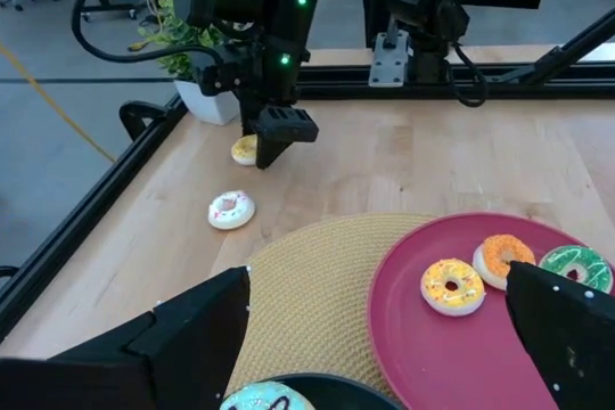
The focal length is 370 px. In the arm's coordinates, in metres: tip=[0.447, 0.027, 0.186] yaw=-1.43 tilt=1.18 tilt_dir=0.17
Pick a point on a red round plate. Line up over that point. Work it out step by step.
Red round plate: at (417, 353)
Spot straight below the gripper: below the picture
Error right in the picture ~ 0.033 m
Error up in the picture ~ 0.059 m
Picture right, in the arm's axes = (cos(yaw), sin(yaw)) = (cos(-1.43), sin(-1.43)) = (0.140, -0.990)
Picture up, in the arm's axes = (-sin(yaw), cos(yaw)) = (0.990, 0.140)
Move = error right * picture right + error up * picture up = 0.033 * (0.140, -0.990) + 0.059 * (0.990, 0.140) = (0.063, -0.024) m
Target = tip + move = (0.447, 0.027) + (0.063, -0.024) = (0.510, 0.003) m
Length of the move = sqrt(0.063**2 + (-0.024)**2) = 0.067 m
Lined up before moving (within 0.02 m)? 0.067 >= 0.02, so no
